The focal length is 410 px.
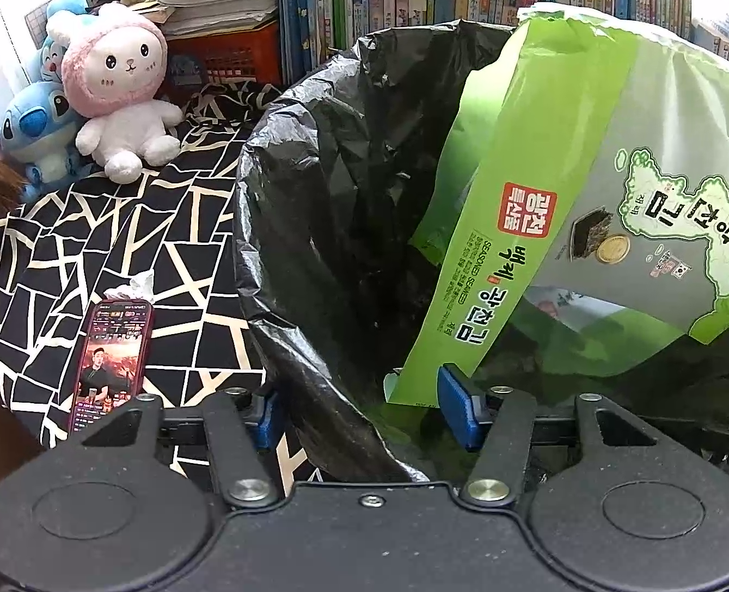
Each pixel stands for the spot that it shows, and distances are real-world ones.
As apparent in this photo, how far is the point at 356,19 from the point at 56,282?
53.2 cm

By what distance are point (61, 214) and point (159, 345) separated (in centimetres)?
29.1

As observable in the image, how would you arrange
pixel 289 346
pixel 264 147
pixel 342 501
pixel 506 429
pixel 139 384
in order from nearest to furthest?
pixel 342 501 < pixel 506 429 < pixel 289 346 < pixel 264 147 < pixel 139 384

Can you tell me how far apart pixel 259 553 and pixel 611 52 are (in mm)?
148

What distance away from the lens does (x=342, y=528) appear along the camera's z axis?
53mm

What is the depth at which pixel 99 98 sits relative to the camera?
407mm

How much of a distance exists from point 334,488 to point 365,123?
0.617 feet

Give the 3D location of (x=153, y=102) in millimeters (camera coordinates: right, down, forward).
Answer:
(-315, -283, 495)

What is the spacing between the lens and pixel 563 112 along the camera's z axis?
0.10 meters

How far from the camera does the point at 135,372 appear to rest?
1.109 ft

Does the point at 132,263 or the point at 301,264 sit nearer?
the point at 301,264

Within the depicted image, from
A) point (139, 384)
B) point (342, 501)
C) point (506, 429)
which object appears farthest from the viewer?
point (139, 384)

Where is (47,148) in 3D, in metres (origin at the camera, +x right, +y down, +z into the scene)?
(-0.472, -0.210, 0.436)

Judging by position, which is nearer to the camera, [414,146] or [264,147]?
[264,147]

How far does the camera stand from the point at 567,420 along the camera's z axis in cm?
8.6

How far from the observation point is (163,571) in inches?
1.58

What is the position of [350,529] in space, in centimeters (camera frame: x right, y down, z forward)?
(-0.2, 3.5, 5.3)

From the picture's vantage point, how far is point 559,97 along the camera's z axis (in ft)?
0.33

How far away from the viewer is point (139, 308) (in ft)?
1.23

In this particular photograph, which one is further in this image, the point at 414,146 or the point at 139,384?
the point at 139,384

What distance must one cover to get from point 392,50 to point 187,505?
256 millimetres

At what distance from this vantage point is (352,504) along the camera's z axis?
0.194ft

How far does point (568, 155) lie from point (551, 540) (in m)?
0.11
